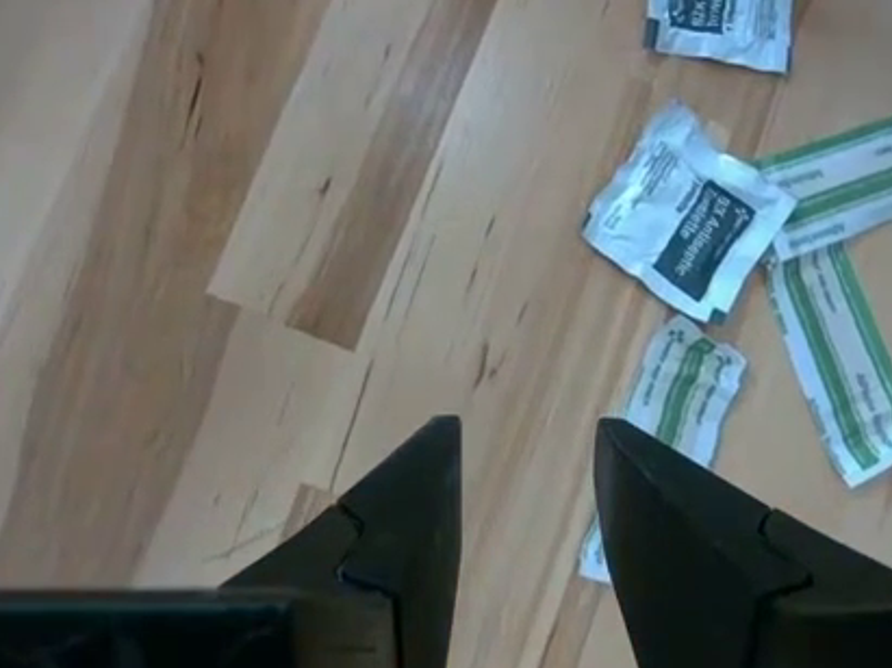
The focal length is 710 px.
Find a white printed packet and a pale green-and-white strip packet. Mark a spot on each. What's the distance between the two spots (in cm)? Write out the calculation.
White printed packet: at (689, 211), depth ~ 22.3 cm
Pale green-and-white strip packet: at (873, 430), depth ~ 24.0 cm
Offset across the image ~ 10.0 cm
Depth offset = 24.0 - 22.3 = 1.7 cm
Straight-line distance = sqrt(offset across the image**2 + depth offset**2) = sqrt(10.0**2 + 1.7**2) = 10.1 cm
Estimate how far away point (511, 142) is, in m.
0.214
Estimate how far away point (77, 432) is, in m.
0.186
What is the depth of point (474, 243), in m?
0.211
